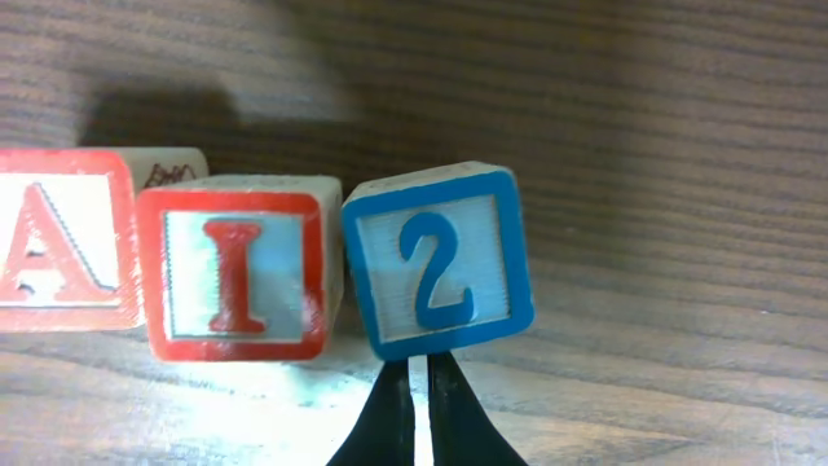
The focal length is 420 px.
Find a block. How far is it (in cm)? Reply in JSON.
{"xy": [432, 224], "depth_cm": 7.1}
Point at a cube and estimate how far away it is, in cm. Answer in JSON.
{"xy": [239, 231], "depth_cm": 6.9}
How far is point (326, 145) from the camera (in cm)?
9.6
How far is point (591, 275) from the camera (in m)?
0.11
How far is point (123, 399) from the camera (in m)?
0.11
